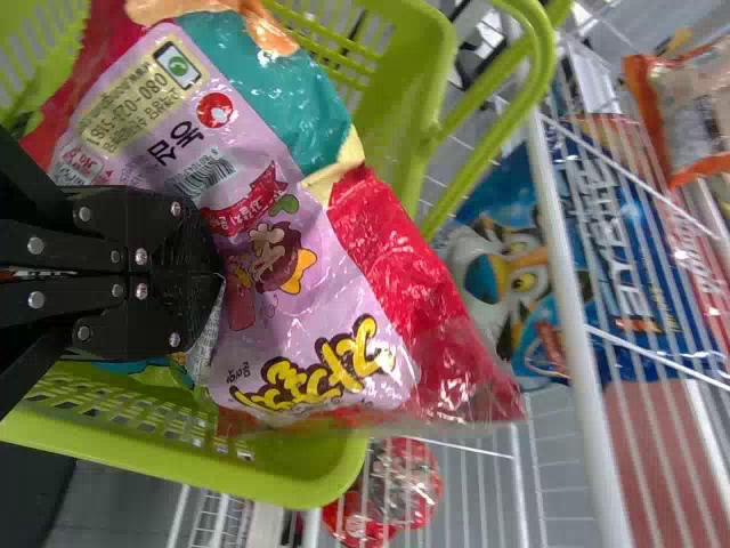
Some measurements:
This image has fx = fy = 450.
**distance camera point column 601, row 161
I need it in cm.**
42.8 centimetres.

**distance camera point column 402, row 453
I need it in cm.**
51.7 centimetres.

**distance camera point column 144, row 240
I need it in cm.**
12.6 centimetres.

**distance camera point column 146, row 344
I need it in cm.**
12.7 centimetres.

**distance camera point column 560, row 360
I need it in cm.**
38.6 centimetres.

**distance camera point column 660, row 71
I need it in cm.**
41.7 centimetres.

